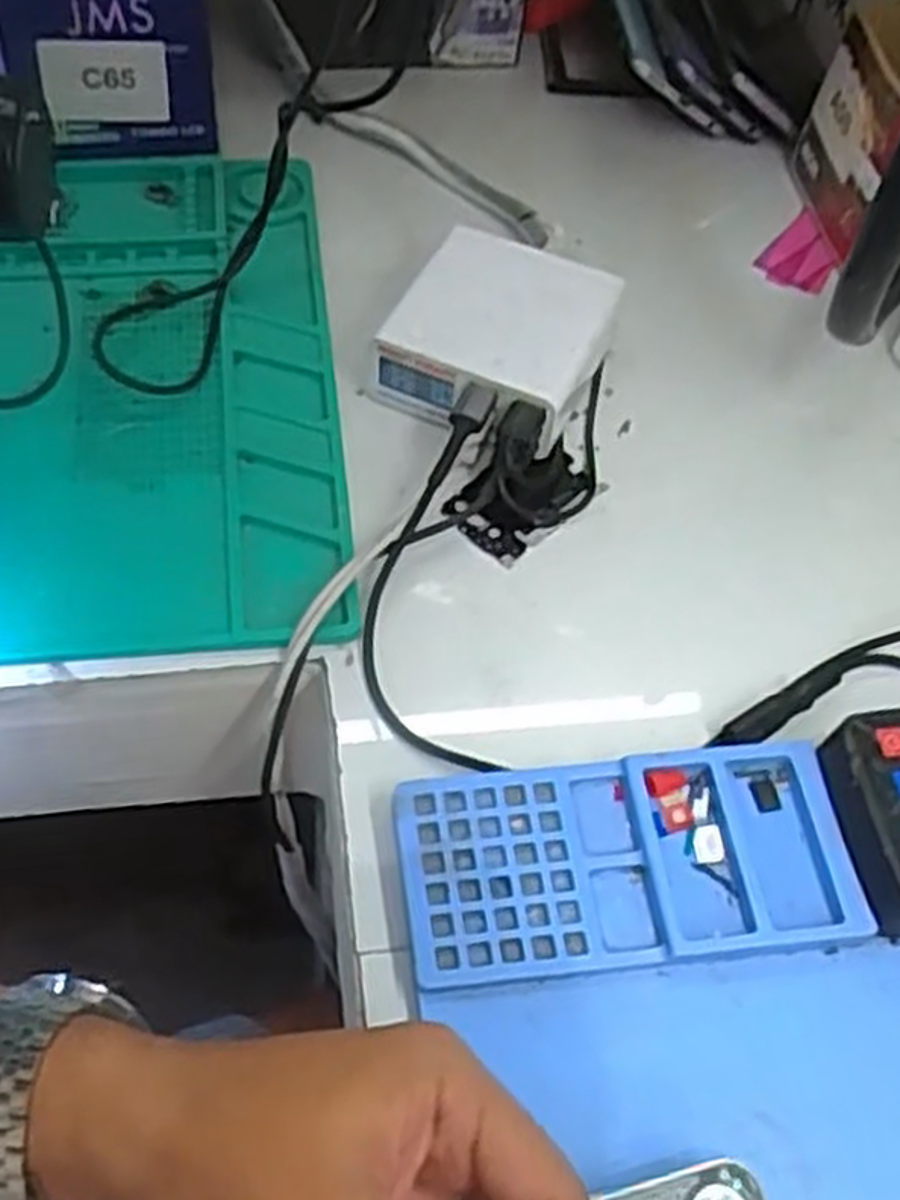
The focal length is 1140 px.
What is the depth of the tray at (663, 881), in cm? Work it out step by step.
Edges: (401, 890), (842, 835)
Physical size ~ 15.0 cm
Size in the image = sqrt((842 - 401)**2 + (890 - 835)**2) = 444 px
Depth = focal length * physical size / size in the image = 1140 * 15.0 / 444 = 38.5 cm
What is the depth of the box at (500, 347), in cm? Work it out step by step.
Edges: (394, 306), (596, 370)
Physical size ~ 9.5 cm
Size in the image = sqrt((596 - 394)**2 + (370 - 306)**2) = 212 px
Depth = focal length * physical size / size in the image = 1140 * 9.5 / 212 = 51.1 cm
